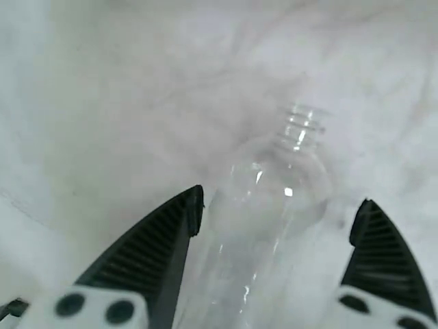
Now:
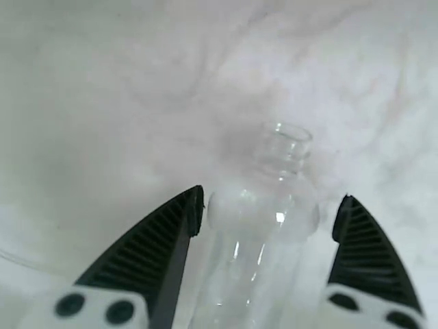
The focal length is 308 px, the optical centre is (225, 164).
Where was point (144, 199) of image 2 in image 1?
[165, 173]
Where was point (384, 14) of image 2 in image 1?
[414, 21]
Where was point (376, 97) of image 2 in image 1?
[401, 100]
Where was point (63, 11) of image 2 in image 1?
out of view
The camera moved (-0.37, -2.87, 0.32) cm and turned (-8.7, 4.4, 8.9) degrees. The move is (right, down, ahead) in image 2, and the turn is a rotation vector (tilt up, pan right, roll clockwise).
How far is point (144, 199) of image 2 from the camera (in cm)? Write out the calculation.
In image 1: (165, 173)
Lens distortion: small
With the camera's turn undone = (165, 173) rotated by (8.7, -4.4, -8.9) degrees = (138, 137)
Disparity in y = 137 - 199 = -62 px
Pixels from centre = 137 - 164 = -27 px
Depth = (focal length · move down - pixels from centre · move ahead) / disparity = (308 · (-2.87) - (-27) · 0.32) / (-62) = (-883.96 - (-8.64)) / (-62) = -875.32 / (-62) = 14.1 cm
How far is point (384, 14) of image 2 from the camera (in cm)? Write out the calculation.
In image 1: (414, 21)
Lens distortion: small
With the camera's turn undone = (414, 21) rotated by (8.7, -4.4, -8.9) degrees = (370, -61)
Disparity in y = -61 - 14 = -75 px
Pixels from centre = -61 - 164 = -225 px
Depth = (focal length · move down - pixels from centre · move ahead) / disparity = (308 · (-2.87) - (-225) · 0.32) / (-75) = (-883.96 - (-72)) / (-75) = -811.96 / (-75) = 10.8 cm
